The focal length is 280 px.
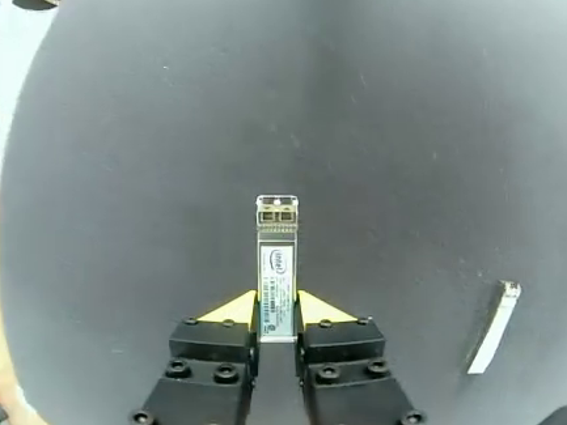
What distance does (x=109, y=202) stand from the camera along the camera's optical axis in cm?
14.1

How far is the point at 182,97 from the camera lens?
136 millimetres

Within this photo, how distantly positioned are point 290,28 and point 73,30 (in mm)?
192

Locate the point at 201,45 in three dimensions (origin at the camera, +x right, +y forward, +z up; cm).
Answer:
(-4.8, 13.4, 9.7)

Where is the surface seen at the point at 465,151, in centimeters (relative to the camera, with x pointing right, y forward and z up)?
(9.8, 12.1, 3.1)

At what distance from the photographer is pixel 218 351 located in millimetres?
74

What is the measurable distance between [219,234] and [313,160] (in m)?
0.06

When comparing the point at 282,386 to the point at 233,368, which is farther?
the point at 282,386

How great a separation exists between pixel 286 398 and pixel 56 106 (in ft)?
0.83

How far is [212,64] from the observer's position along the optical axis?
134 mm

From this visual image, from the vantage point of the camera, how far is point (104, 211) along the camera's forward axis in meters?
0.14

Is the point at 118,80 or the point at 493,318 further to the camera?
the point at 118,80

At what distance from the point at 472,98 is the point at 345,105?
0.08 m

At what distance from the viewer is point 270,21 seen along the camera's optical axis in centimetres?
13.0

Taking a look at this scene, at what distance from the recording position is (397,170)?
12.6 centimetres

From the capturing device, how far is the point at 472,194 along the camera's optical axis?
0.398 feet

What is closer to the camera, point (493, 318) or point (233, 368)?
point (233, 368)
